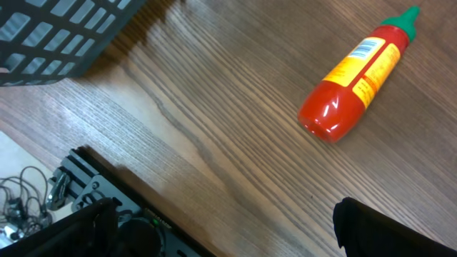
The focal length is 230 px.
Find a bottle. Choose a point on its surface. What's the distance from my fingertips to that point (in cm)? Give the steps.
Where the fingertips would meet: at (226, 211), depth ≈ 9.5 cm
Bottle: at (337, 103), depth ≈ 25.0 cm
Forward = object depth - fingertip depth = 25.0 - 9.5 = 15.5 cm
Right of the fingertips ≈ 11.8 cm
Down from the fingertips ≈ -6.2 cm
Total distance = √(forward² + right² + down²) = √(15.5² + 11.8² + (-6.2)²) = 20.4 cm
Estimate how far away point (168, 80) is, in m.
0.31
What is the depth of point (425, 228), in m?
0.31
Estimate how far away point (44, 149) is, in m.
0.33
